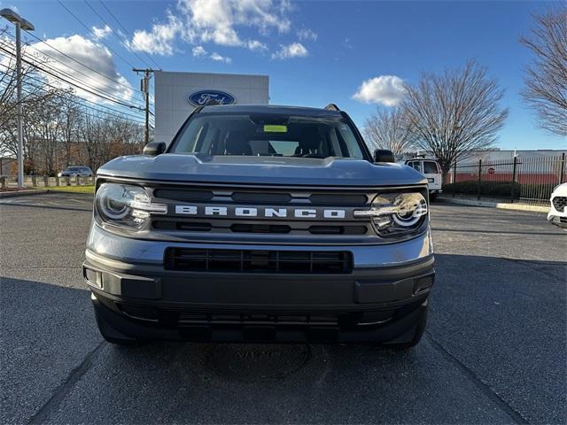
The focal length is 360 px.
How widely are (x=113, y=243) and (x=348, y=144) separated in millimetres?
2117

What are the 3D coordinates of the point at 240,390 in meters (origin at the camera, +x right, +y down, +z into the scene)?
(-0.26, 1.06, 2.13)

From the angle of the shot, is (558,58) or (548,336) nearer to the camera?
(548,336)

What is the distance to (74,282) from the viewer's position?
4074 millimetres

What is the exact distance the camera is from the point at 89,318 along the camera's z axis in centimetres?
313

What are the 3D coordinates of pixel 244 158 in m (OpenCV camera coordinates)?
(-0.26, -0.36, 2.37)

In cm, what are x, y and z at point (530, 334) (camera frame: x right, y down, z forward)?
(207, 102, 299)

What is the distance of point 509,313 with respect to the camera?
11.2 ft

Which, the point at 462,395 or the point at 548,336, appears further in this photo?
the point at 548,336

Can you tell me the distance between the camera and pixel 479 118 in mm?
22062

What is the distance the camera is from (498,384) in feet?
7.42

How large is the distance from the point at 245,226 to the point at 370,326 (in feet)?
2.87

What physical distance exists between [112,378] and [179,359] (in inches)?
16.6

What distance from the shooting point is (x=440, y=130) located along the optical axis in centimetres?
2330

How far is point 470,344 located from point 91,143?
58858 mm

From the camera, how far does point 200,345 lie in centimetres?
263

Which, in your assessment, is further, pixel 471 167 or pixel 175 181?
pixel 471 167

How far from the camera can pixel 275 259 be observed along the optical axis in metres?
1.77

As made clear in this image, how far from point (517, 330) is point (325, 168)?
2.43m

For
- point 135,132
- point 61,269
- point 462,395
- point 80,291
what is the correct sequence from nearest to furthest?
point 462,395, point 80,291, point 61,269, point 135,132

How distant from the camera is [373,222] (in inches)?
73.7

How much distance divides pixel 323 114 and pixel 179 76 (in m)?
10.5

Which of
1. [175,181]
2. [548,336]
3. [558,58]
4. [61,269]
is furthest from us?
[558,58]
